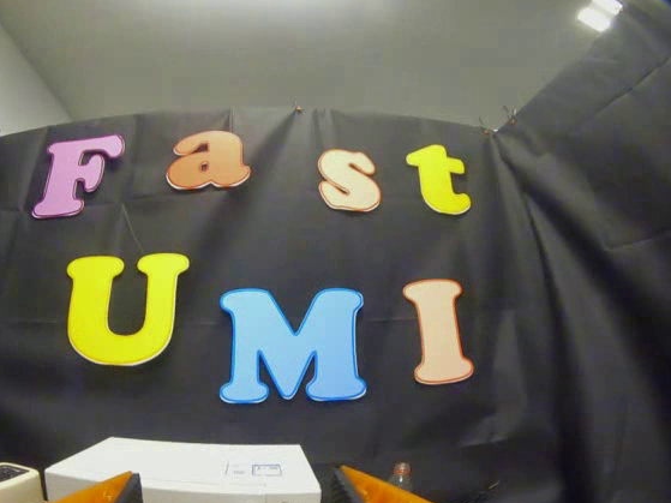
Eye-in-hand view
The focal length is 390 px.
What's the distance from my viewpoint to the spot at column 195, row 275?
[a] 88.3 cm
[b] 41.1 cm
a

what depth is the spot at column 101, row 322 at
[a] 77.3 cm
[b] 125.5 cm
a

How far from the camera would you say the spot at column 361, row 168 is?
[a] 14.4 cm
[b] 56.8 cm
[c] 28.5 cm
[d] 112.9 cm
d

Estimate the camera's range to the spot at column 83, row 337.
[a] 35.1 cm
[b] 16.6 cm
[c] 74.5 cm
c

